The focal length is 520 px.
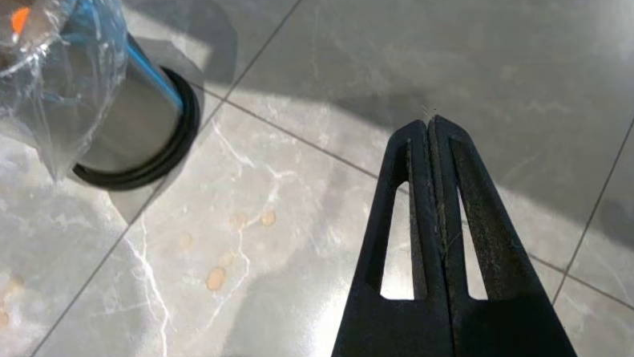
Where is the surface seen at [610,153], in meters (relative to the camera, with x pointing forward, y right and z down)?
(0.695, 0.428, -0.036)

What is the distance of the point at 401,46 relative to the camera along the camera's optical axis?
837mm

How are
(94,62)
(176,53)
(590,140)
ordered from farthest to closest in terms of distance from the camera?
1. (176,53)
2. (590,140)
3. (94,62)

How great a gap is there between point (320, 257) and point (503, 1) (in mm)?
523

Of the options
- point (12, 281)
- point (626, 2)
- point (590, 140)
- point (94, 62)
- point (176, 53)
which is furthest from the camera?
point (176, 53)

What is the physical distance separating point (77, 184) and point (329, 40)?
0.47 metres

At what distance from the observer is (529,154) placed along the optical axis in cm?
72.5

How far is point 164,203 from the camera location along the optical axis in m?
0.83

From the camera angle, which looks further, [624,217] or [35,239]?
[35,239]

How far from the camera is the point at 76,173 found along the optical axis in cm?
86.0

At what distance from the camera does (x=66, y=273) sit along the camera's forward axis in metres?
0.83

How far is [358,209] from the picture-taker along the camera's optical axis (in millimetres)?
758

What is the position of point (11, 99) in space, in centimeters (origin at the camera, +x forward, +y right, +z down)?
(60.9, -33.2, -8.9)

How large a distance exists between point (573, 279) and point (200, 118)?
62.1cm

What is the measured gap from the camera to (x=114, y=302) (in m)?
0.79

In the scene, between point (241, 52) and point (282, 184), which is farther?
point (241, 52)

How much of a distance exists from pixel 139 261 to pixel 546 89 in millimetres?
671

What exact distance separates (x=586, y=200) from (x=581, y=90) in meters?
0.18

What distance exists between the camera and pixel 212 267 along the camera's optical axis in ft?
2.55

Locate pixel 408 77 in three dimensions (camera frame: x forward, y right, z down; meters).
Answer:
(0.816, 0.150, -0.164)

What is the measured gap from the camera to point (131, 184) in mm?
843

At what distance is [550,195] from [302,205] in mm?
362

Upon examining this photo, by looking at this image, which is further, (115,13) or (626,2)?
(626,2)
